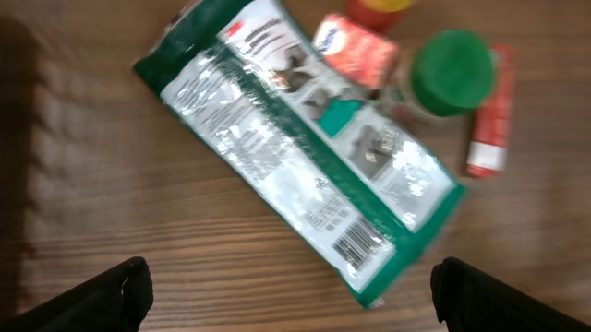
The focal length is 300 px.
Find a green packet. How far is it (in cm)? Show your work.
Position in the image: (355, 184)
Edge pixels: (251, 184), (353, 85)
Size in pixels = √((353 - 251)² + (184 - 85)²) = 142 px
Physical size ≈ 12.0 cm
Depth = focal length × physical size / size in pixels = 300 × 12.0 / 142 = 25.4 cm
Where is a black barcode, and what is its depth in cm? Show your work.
Position in the image: (362, 239)
Edge pixels: (344, 258), (373, 228)
Size in pixels = √((373 - 344)² + (258 - 228)²) = 42 px
Physical size ≈ 3.4 cm
Depth = focal length × physical size / size in pixels = 300 × 3.4 / 42 = 24.3 cm
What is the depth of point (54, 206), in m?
0.253
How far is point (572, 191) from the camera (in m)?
0.322
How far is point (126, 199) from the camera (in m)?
0.261
